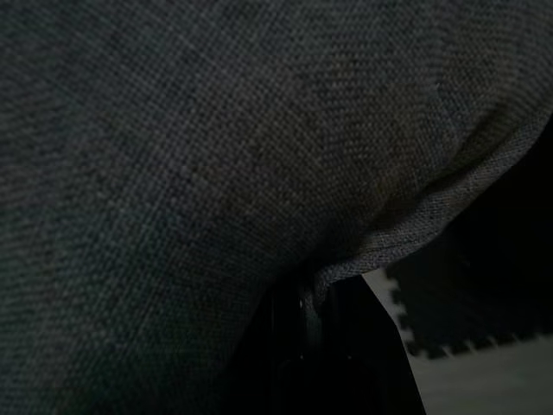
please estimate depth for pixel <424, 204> 3.0 in
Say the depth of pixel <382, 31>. 2.2 in
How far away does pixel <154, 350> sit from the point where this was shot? 2.2 in
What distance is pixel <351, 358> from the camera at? 2.4 in
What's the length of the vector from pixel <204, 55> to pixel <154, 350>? 1.8 in
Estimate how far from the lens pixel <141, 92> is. 2.1 in
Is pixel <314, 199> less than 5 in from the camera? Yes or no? Yes
